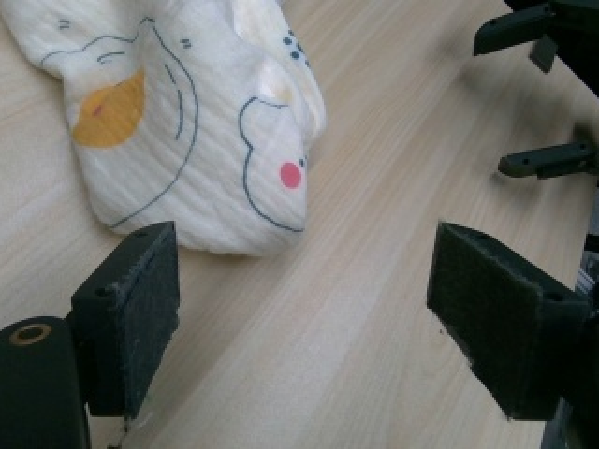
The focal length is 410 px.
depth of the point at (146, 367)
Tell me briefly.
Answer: The depth is 0.076 m.
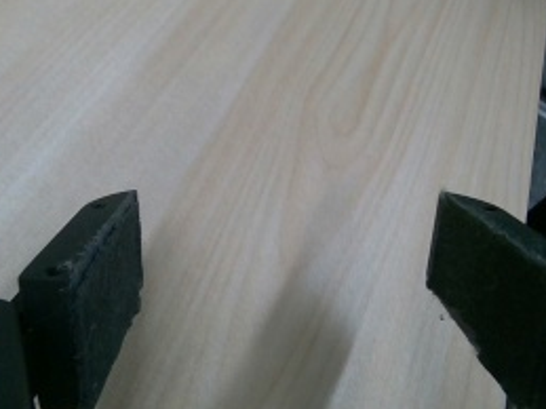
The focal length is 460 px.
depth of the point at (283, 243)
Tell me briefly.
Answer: The depth is 0.128 m.
